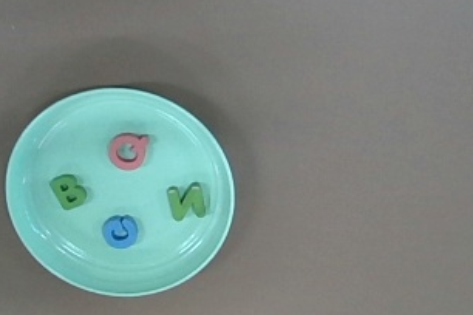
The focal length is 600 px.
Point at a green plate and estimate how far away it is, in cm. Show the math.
Position in the image: (119, 186)
Opposite edges: (6, 192), (234, 192)
Size in pixels = 234 - 6 = 228 px
Physical size ≈ 19.7 cm
Distance = focal length · physical size / size in pixels = 600 · 19.7 / 228 = 51.8 cm
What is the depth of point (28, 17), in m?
0.494
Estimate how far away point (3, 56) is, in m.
0.505
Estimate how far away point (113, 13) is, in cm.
49.2
